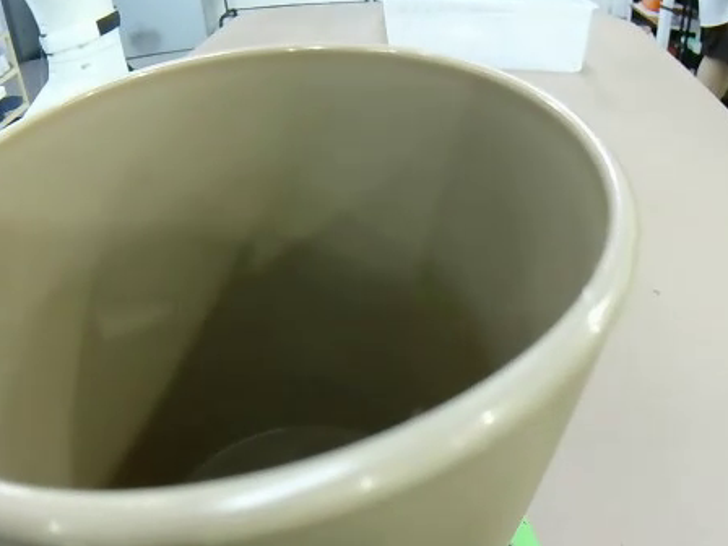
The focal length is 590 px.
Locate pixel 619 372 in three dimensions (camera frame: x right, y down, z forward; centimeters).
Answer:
(11.2, 4.1, 23.9)

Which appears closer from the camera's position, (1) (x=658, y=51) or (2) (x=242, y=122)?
(2) (x=242, y=122)

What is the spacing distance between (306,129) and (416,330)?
0.152 ft

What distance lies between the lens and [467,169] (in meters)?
0.099

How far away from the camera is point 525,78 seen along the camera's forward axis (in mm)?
531

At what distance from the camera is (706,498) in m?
0.186

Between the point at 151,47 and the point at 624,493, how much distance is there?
13.183ft

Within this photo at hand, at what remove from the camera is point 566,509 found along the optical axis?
0.621 feet

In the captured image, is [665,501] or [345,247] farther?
[665,501]

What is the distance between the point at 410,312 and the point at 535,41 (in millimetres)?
498

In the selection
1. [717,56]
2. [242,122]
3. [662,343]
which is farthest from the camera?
[717,56]

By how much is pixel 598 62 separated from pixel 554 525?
0.545 m

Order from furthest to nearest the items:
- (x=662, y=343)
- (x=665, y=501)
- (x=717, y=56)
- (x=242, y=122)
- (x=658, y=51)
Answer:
(x=717, y=56), (x=658, y=51), (x=662, y=343), (x=665, y=501), (x=242, y=122)

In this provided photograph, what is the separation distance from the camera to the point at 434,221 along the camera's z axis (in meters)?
0.108

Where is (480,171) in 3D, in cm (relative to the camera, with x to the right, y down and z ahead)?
(1.9, -1.7, 9.7)

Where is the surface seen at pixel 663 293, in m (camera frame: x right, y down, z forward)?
(0.156, 0.007, 0.281)

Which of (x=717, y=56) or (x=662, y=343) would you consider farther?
(x=717, y=56)

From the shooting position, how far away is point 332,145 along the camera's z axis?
0.107 m

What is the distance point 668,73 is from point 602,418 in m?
0.511

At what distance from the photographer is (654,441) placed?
0.210m

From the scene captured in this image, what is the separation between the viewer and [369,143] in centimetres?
10.6

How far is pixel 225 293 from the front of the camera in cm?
12.0
